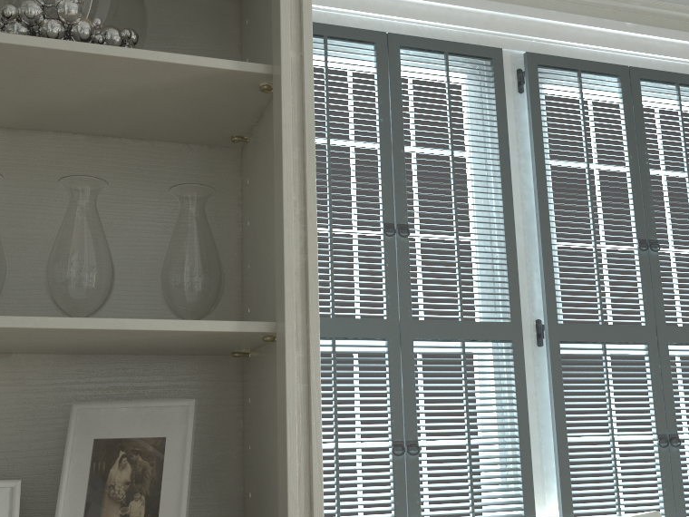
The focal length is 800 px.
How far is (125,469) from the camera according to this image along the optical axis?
1.21m

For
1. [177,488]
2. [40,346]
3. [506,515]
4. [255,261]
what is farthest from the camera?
[506,515]

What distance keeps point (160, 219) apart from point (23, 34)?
0.42 metres

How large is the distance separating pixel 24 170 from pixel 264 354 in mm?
553

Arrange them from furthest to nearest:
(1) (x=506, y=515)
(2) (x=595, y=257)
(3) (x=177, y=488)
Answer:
(2) (x=595, y=257) > (1) (x=506, y=515) > (3) (x=177, y=488)

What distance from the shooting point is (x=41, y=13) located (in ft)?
3.90

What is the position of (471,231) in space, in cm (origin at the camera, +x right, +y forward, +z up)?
(43, 274, 9)

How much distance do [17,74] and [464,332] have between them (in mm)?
1666

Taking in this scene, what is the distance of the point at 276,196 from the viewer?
47.8 inches

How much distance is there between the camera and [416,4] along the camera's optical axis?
2.77m

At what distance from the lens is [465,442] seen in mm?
2593

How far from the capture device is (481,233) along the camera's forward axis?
8.74 ft

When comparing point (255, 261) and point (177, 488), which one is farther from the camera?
point (255, 261)

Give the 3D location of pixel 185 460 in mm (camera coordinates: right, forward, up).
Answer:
(-240, 1199, -305)

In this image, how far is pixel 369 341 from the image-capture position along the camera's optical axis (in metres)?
2.54

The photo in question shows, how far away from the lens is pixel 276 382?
1.16 meters

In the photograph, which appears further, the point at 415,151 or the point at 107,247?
the point at 415,151

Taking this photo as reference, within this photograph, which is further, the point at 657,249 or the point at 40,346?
the point at 657,249

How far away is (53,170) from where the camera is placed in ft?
4.76

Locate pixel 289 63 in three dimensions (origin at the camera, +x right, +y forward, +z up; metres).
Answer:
(-0.08, 1.23, 0.30)

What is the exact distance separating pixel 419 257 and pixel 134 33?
4.94ft

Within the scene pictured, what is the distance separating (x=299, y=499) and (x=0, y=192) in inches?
30.5

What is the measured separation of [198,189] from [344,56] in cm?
149
